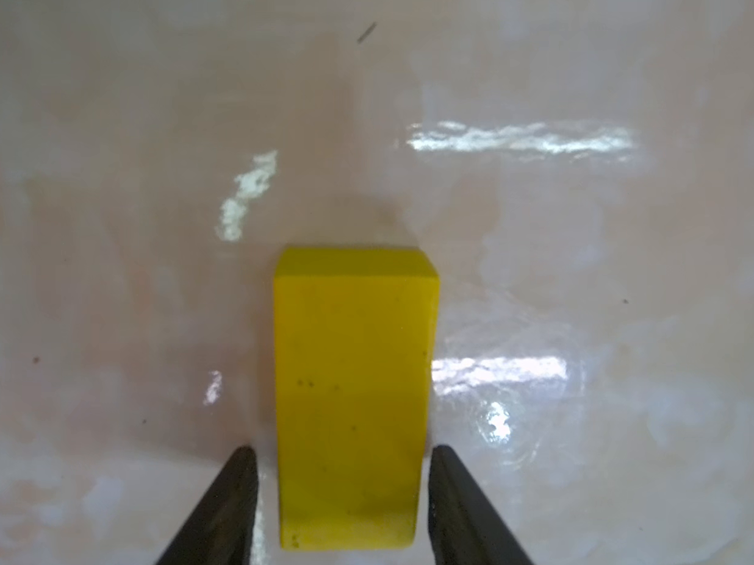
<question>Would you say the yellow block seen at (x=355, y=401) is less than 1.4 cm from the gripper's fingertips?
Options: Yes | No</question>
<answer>No</answer>
